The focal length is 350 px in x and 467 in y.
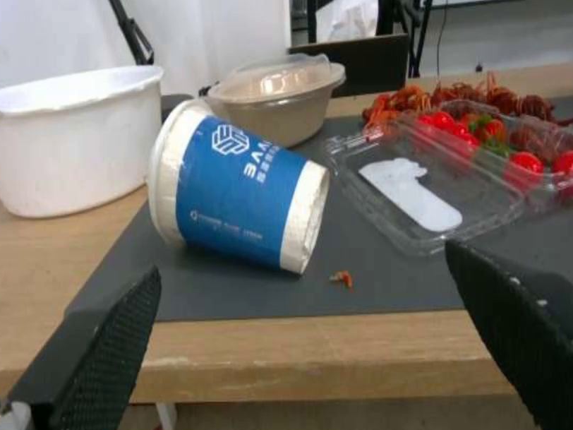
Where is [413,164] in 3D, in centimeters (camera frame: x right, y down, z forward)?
(13.3, -3.9, 36.6)

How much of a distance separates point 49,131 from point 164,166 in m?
0.16

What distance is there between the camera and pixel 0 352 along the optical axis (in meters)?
0.21

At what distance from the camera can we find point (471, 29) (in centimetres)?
259.3

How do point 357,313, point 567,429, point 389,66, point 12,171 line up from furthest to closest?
point 389,66
point 12,171
point 357,313
point 567,429

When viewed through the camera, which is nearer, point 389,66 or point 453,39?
point 389,66

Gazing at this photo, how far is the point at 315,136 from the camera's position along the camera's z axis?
49.6 cm

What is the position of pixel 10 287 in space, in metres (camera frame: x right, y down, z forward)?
(-0.229, 0.045, 0.271)

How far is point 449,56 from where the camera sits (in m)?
2.67

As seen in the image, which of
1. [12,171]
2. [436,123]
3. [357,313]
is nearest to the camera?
[357,313]

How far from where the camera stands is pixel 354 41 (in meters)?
0.66

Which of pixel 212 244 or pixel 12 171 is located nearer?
pixel 212 244

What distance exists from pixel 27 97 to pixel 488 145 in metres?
0.56

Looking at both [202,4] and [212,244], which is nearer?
[212,244]

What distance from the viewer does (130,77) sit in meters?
0.49

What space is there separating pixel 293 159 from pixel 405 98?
12.69 inches

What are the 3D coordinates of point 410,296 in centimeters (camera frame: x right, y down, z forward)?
(7.9, 3.9, 22.1)

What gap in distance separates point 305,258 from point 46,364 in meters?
0.18

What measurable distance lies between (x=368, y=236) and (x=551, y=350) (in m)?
0.20

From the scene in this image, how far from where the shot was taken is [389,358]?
18.6cm

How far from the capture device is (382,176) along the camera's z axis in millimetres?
356

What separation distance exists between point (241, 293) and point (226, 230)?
0.04m

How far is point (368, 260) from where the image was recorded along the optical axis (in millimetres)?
255
